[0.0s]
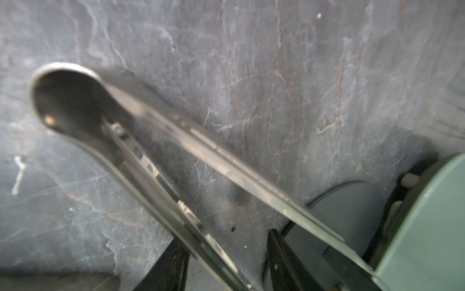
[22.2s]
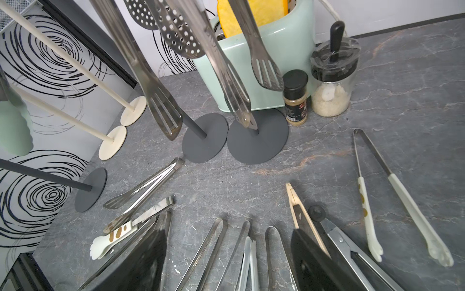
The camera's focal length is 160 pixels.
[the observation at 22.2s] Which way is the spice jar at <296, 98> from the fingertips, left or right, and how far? 0.111 m to the right
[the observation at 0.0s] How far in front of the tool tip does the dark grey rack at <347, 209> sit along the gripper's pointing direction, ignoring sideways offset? 0.039 m
